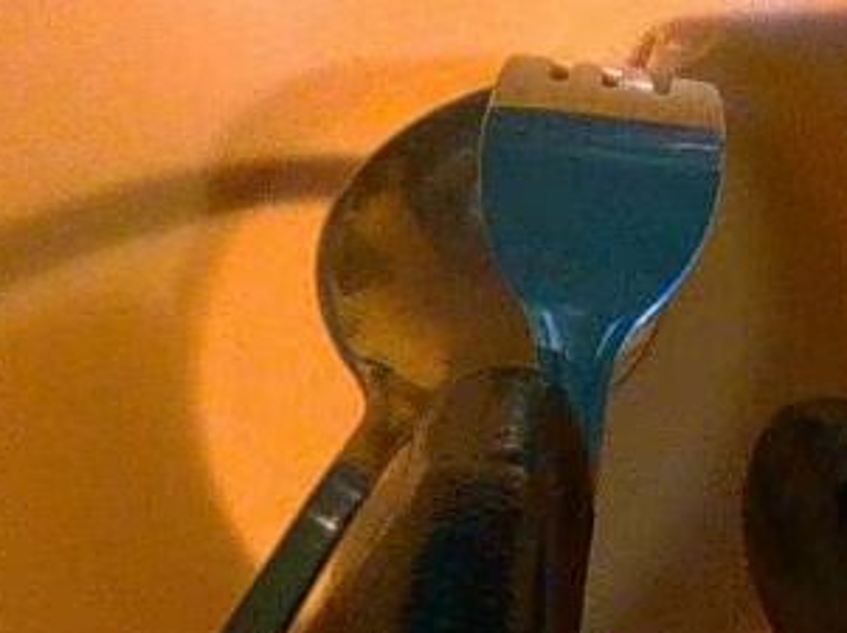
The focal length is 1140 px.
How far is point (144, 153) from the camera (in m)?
0.14
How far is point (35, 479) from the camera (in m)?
0.13
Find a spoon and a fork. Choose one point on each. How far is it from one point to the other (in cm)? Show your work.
Spoon: pixel (386, 291), depth ≈ 14.1 cm
Fork: pixel (597, 203), depth ≈ 12.9 cm
Offset in the image plane ≈ 2.7 cm
Depth offset = 14.1 - 12.9 = 1.2 cm
Distance = √(offset in the image plane² + depth offset²) = √(2.7² + 1.2²) = 3.0 cm
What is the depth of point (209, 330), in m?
0.14
